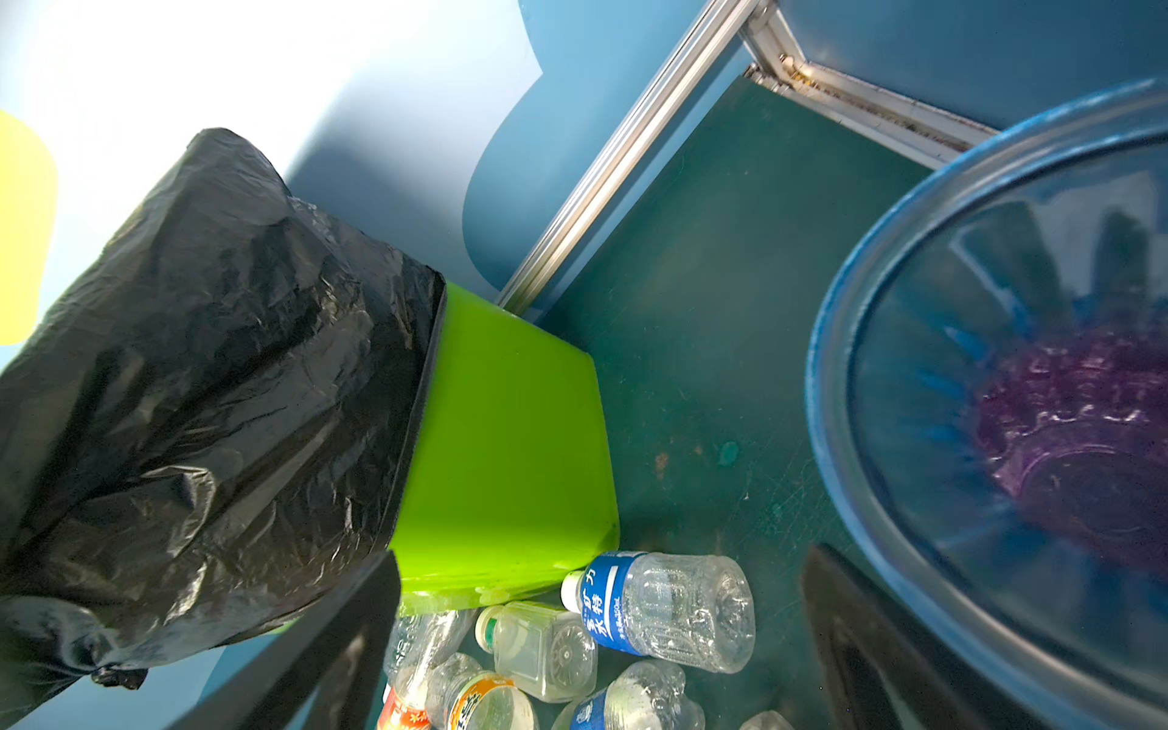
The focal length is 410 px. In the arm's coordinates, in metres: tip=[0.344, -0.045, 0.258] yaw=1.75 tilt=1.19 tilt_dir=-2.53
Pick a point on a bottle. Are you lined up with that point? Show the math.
Bottle: pixel (667, 606)
Going straight down, the gripper lands at: (887, 581)
Gap right in the image ≈ -0.117 m
Gap up in the image ≈ -0.011 m
Image right, in the arm's axes = (cos(yaw), sin(yaw)) = (cos(1.75), sin(1.75)) = (-0.178, 0.984)
Image up, in the arm's axes = (-sin(yaw), cos(yaw)) = (-0.984, -0.178)
Move = gap right × image right + gap up × image up = -0.117 × (-0.178, 0.984) + (-0.011) × (-0.984, -0.178) = (0.032, -0.113) m
Goal = tip + move = (0.344, -0.045) + (0.032, -0.113) = (0.376, -0.158) m
Distance to move = √(0.032² + (-0.113)²) = 0.117 m
Lined up (within 0.02 m)? 0.117 ≥ 0.02, so no
